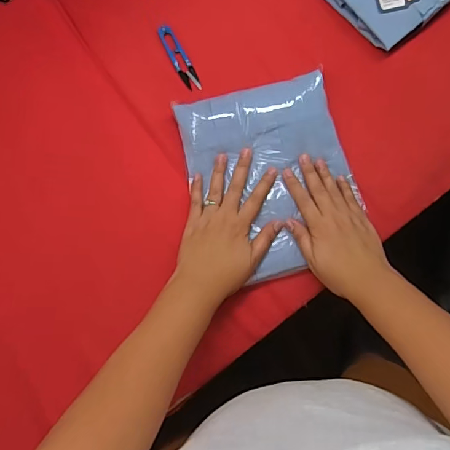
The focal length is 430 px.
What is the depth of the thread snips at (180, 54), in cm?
62.0
